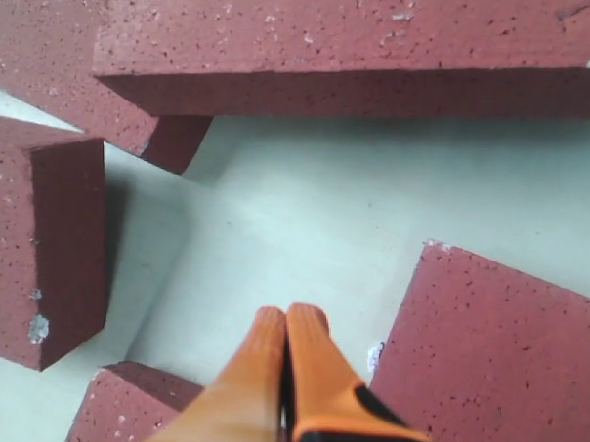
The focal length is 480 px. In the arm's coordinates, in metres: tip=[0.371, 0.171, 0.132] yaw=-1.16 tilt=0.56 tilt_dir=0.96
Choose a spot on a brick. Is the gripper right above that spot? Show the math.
Brick: pixel (41, 173)
Spot straight below the gripper: (368, 303)
Gap right in the image ≈ -0.141 m
Gap up in the image ≈ 0.060 m
Image right, in the arm's axes = (cos(yaw), sin(yaw)) = (cos(-1.16), sin(-1.16)) = (0.399, -0.917)
Image up, in the arm's axes = (-sin(yaw), cos(yaw)) = (0.917, 0.399)
Move = gap right × image right + gap up × image up = -0.141 × (0.399, -0.917) + 0.060 × (0.917, 0.399) = (-0.001, 0.153) m
New position = tip + move = (0.371, 0.171) + (-0.001, 0.153) = (0.370, 0.324) m
Distance to move = √((-0.001)² + 0.153²) = 0.153 m
Lined up (within 0.02 m)? 0.153 ≥ 0.02, so no
